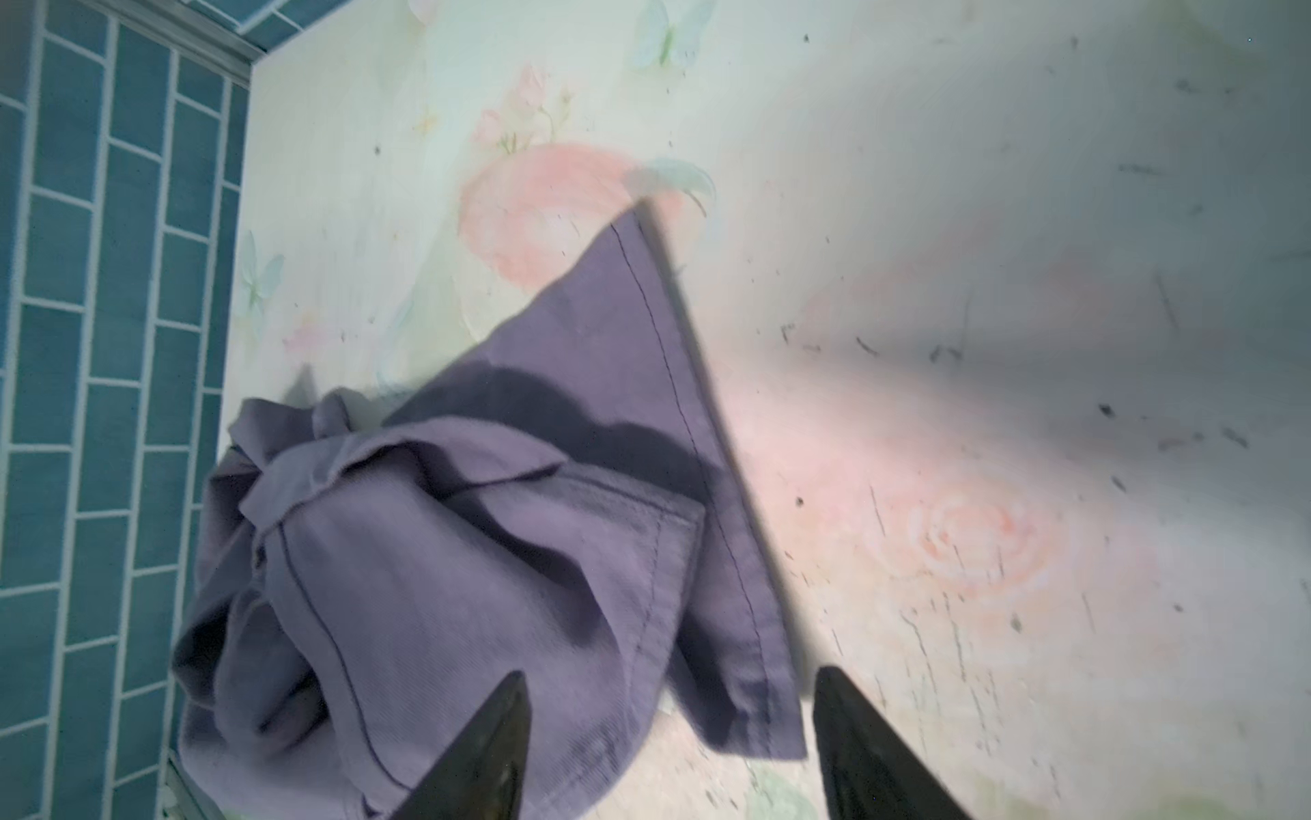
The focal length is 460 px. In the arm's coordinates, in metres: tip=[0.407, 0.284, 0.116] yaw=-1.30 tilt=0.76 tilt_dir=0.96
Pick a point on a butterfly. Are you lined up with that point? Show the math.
Butterfly: pixel (666, 44)
Where the gripper would land if it went straight down: (793, 583)
Error right in the image ≈ -0.052 m
Error up in the image ≈ 0.230 m
Image right, in the arm's axes = (cos(yaw), sin(yaw)) = (cos(-1.30), sin(-1.30)) = (0.267, -0.964)
Image up, in the arm's axes = (-sin(yaw), cos(yaw)) = (0.964, 0.267)
Move = error right × image right + error up × image up = -0.052 × (0.267, -0.964) + 0.230 × (0.964, 0.267) = (0.208, 0.112) m
Target = tip + move = (0.407, 0.284) + (0.208, 0.112) = (0.615, 0.396) m
Distance to move = √(0.208² + 0.112²) = 0.236 m
Lined up (within 0.02 m)? 0.236 ≥ 0.02, so no
